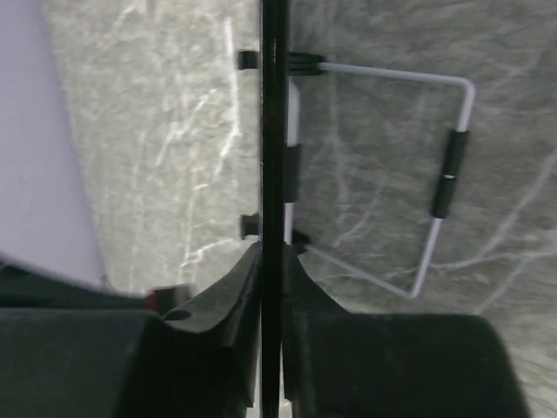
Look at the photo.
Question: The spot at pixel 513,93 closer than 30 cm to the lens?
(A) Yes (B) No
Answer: A

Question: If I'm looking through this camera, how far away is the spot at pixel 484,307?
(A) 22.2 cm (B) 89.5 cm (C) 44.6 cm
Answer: A

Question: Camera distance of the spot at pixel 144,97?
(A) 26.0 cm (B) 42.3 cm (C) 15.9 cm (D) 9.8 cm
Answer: B

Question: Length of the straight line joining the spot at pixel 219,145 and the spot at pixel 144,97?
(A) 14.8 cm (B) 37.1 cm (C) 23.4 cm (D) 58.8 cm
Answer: A

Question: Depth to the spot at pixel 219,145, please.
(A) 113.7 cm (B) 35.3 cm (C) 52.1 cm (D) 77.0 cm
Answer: B

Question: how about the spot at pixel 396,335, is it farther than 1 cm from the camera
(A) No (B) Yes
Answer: B

